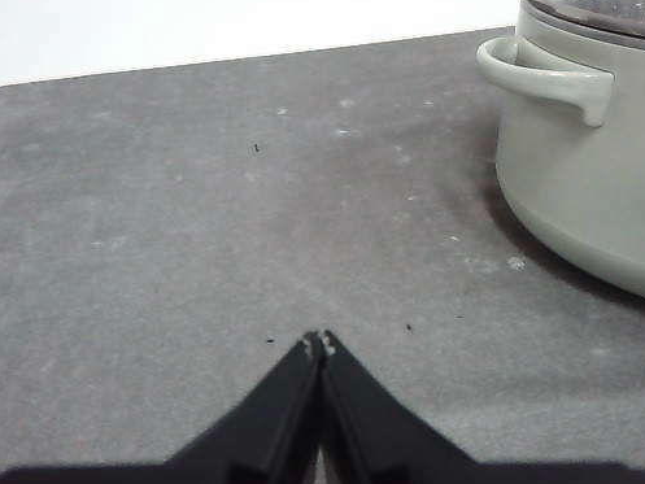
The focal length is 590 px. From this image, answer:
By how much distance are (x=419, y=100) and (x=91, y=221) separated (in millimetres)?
329

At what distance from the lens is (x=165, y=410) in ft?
0.923

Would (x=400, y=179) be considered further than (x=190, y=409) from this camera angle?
Yes

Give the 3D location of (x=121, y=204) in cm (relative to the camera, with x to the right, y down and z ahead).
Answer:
(-15.5, -2.9, 45.5)

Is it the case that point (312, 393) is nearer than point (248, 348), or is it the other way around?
point (312, 393)

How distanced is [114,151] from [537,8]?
38.7 centimetres

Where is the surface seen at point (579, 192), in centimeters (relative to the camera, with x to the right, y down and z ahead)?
(12.6, -2.4, 29.1)

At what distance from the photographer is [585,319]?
308 millimetres

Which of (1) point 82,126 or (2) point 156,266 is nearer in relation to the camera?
(2) point 156,266

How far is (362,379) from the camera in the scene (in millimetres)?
106

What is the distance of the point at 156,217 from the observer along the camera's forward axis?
1.421 feet

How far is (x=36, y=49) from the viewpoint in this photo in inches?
28.66

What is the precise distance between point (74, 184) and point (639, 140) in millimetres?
412

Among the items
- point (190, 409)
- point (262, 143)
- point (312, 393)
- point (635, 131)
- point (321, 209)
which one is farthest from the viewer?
point (262, 143)

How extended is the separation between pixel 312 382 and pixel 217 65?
692 mm

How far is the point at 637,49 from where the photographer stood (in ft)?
0.805

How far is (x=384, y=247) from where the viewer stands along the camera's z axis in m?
0.379

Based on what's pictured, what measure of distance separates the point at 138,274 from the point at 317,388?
28.8 centimetres

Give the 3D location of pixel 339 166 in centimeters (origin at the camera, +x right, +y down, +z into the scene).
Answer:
(1.4, -6.2, 48.0)

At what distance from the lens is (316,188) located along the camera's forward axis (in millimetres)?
451

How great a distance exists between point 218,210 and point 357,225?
4.16 inches

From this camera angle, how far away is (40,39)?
722 millimetres

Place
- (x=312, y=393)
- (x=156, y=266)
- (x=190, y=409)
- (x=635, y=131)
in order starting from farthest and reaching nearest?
(x=156, y=266) > (x=190, y=409) > (x=635, y=131) > (x=312, y=393)
